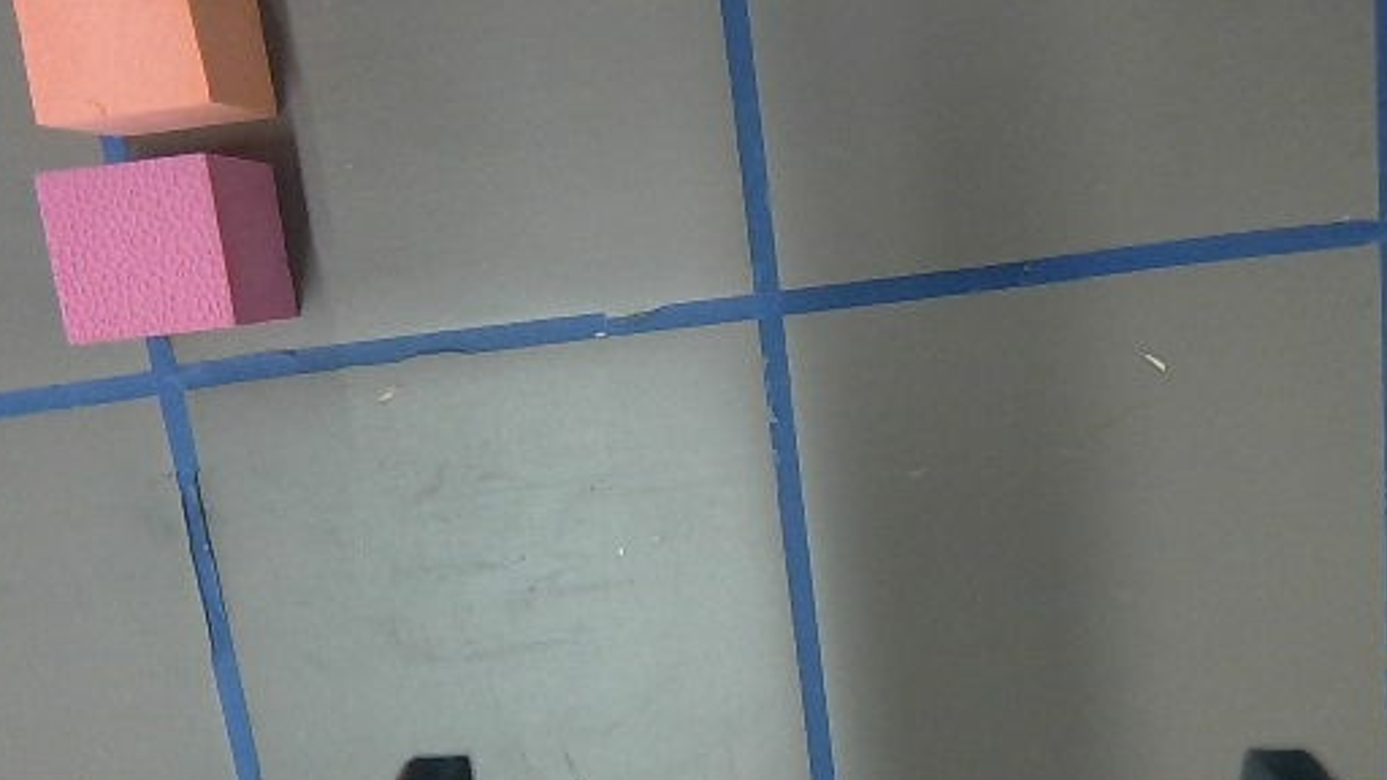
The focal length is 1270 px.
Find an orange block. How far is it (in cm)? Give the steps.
Location: (136, 12)
Edges: (22, 43), (258, 10)
Size in the image = √((258 - 22)² + (43 - 10)²) = 238 px
Real size ≈ 7.9 cm
Distance from the camera = focal length · real size / size in the image = 1270 · 7.9 / 238 = 42.2 cm
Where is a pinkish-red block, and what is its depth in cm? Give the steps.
Location: (166, 247)
Edges: (154, 160), (179, 331)
Size in the image = √((179 - 154)² + (331 - 160)²) = 173 px
Real size ≈ 5.8 cm
Distance from the camera = focal length · real size / size in the image = 1270 · 5.8 / 173 = 42.6 cm
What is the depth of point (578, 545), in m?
0.510
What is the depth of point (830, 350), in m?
0.494
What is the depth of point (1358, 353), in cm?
49.2
